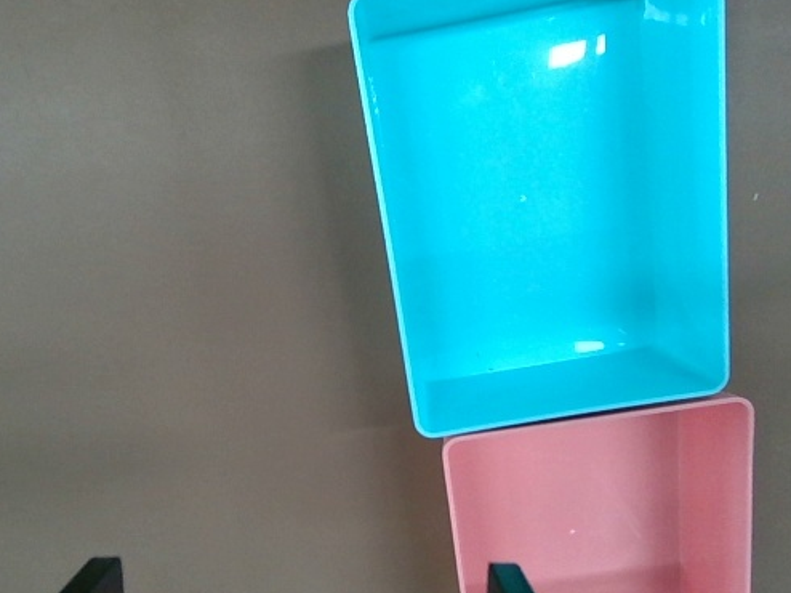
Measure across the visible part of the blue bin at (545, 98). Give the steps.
Physical span ≈ 25.7 cm
Edges: (382, 212), (724, 160)
Apparent span = √((724 − 382)² + (212 − 160)²) = 346 px
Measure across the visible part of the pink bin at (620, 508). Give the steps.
Physical span ≈ 26.2 cm
Edges: (458, 574), (750, 537)
Apparent span = √((750 − 458)² + (574 − 537)²) = 294 px
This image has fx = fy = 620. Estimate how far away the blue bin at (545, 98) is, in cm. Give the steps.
Distance from the camera = focal length × physical span / apparent span = 620 × 25.7 / 346 = 46.1 cm
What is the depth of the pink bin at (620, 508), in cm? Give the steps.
Distance from the camera = focal length × physical span / apparent span = 620 × 26.2 / 294 = 55.3 cm
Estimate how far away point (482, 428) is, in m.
0.49
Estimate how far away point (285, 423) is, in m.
0.59
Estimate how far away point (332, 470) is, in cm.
60.3
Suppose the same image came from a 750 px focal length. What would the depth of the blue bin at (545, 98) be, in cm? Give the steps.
Distance from the camera = focal length × physical span / apparent span = 750 × 25.7 / 346 = 55.7 cm
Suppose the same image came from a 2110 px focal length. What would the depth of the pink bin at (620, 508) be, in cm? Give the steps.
Distance from the camera = focal length × physical span / apparent span = 2110 × 26.2 / 294 = 188.0 cm
